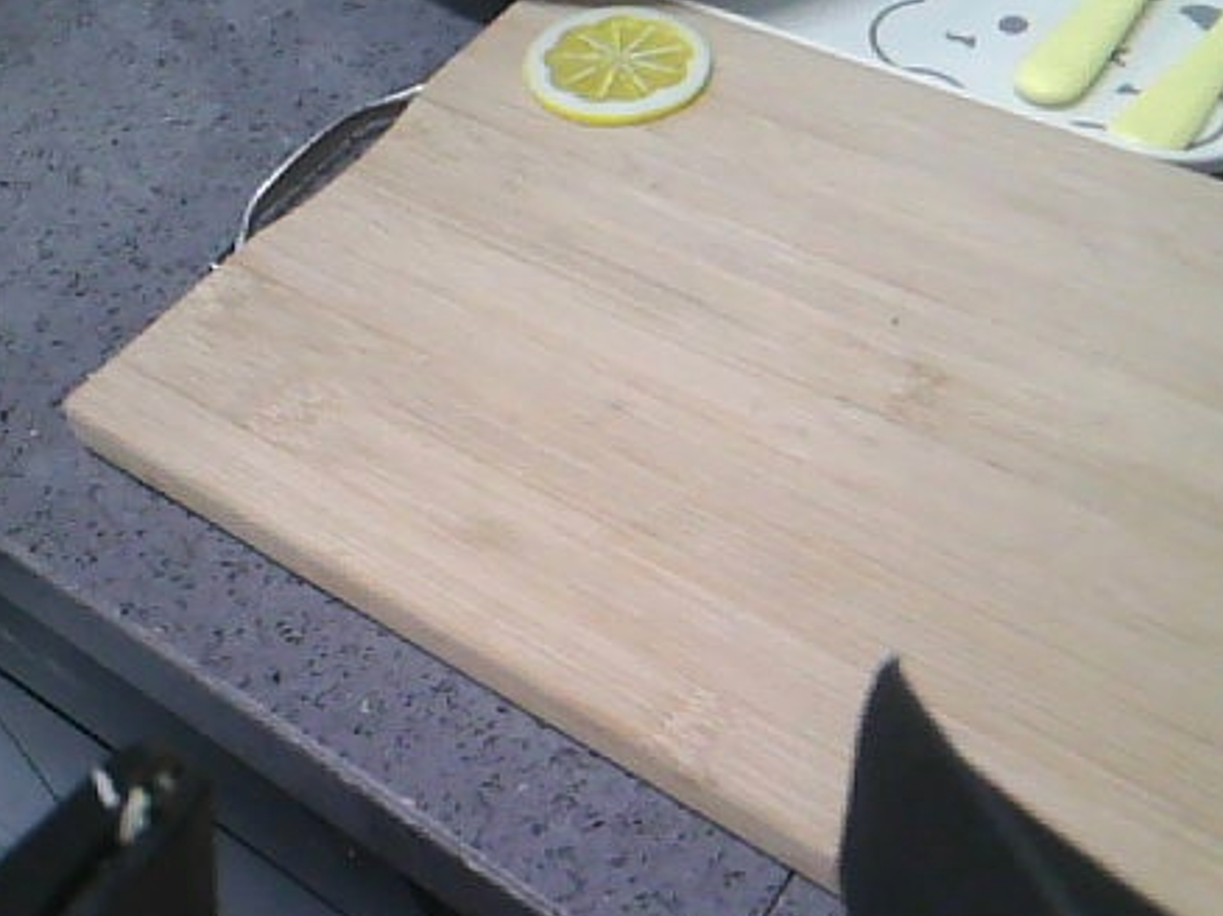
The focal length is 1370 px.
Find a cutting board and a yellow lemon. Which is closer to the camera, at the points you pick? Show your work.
Cutting board: at (702, 411), depth ~ 34.8 cm
Yellow lemon: at (607, 68), depth ~ 43.4 cm
Depths: 34.8 < 43.4
Closer: cutting board
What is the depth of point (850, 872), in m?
0.112
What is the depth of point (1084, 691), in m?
0.293
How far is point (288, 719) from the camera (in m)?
0.317
